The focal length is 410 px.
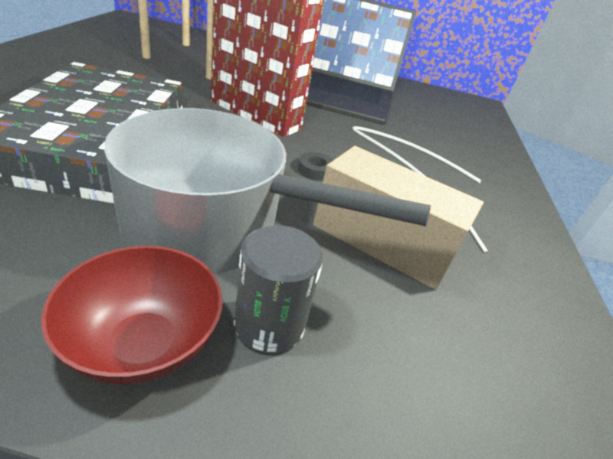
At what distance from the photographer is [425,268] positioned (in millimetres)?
511

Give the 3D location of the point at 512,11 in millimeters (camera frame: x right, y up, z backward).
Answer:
(533, 565, -1059)

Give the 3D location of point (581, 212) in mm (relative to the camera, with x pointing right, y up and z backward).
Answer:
(1658, 104, -2461)

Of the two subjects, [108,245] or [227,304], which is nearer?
[227,304]

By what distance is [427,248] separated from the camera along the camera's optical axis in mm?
496

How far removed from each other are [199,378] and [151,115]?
12.92 inches

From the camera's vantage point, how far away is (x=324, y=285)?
1.612 ft

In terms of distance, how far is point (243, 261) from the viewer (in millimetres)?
351

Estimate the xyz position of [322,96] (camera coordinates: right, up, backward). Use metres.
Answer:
(0.036, 0.306, -0.942)

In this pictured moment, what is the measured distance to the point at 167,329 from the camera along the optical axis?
0.40 metres

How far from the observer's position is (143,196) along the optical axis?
0.41 metres

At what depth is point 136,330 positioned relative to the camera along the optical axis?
15.61 inches

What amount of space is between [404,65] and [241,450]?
113.0cm

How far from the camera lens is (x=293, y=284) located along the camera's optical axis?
342mm

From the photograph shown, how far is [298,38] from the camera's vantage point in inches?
26.26

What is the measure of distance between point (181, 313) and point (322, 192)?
191mm

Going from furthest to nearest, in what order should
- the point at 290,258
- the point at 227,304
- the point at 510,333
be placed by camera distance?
1. the point at 510,333
2. the point at 227,304
3. the point at 290,258

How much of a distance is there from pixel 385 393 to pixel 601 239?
212.9 cm

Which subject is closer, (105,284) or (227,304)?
(105,284)

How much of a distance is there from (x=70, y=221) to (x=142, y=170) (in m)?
0.11

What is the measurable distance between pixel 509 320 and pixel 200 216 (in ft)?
1.26

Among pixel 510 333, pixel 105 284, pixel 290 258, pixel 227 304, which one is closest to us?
pixel 290 258

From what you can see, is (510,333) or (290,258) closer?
(290,258)
